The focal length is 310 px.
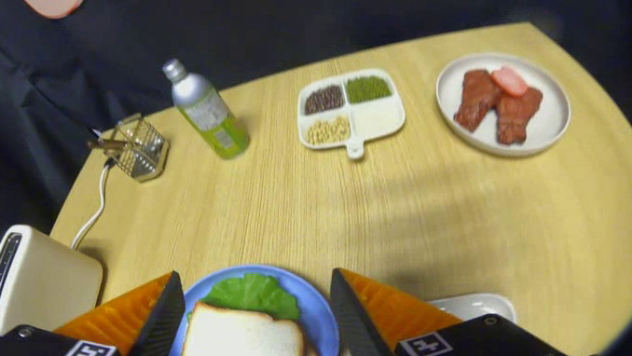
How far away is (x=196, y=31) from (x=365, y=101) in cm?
39.7

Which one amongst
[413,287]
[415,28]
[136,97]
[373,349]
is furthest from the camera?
[136,97]

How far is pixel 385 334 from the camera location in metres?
0.092

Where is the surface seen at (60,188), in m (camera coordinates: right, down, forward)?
(-0.876, 0.066, 0.792)

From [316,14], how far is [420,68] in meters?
0.225

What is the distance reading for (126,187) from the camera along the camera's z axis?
0.528 m

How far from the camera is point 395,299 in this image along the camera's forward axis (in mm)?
118

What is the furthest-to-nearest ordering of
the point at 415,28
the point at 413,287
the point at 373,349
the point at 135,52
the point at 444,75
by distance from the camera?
the point at 135,52
the point at 415,28
the point at 444,75
the point at 413,287
the point at 373,349

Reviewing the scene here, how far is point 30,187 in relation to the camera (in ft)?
2.266

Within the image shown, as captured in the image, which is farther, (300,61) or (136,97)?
(136,97)

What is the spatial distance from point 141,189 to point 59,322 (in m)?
0.330

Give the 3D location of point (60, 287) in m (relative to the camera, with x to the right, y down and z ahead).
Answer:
(-0.356, 0.200, 0.302)

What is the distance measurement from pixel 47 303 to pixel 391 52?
0.765 meters

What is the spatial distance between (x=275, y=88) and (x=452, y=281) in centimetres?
51.0

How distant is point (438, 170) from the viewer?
366 millimetres

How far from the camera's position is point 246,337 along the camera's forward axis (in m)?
0.265

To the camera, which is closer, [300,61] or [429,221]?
[429,221]

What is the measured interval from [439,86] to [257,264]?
38.4 cm

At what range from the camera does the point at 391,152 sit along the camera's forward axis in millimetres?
406

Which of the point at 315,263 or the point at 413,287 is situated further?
the point at 315,263

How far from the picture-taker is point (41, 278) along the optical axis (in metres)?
0.275

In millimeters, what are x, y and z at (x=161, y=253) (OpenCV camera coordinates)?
(-224, 137, 404)

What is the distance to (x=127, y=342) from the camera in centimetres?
7.3
